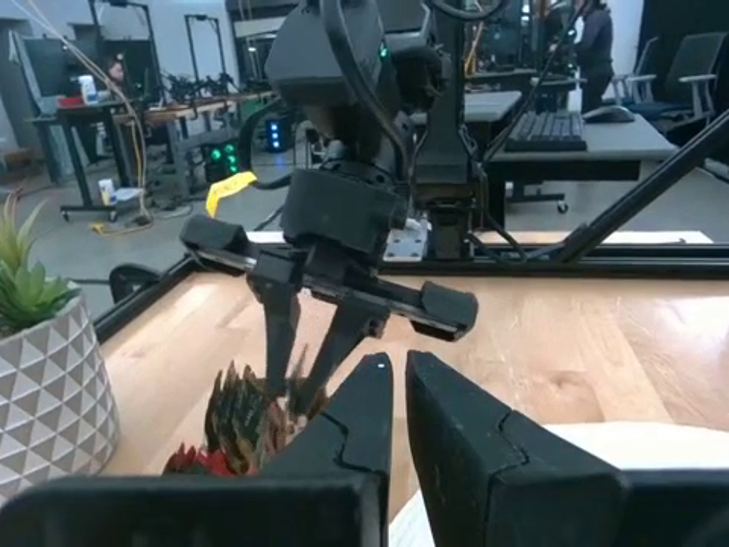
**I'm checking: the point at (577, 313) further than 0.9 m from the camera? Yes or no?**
no

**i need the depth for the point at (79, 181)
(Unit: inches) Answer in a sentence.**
The distance from the camera to the point at (79, 181) is 159.5 in.

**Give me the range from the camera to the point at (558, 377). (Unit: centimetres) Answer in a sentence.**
The z-distance from the camera to the point at (558, 377) is 41.9 cm.

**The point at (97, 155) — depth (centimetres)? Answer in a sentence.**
The depth of the point at (97, 155) is 415.1 cm.

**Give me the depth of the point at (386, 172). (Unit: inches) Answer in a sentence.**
The point at (386, 172) appears at a camera distance of 12.4 in.

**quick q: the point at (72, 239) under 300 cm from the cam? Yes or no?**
no

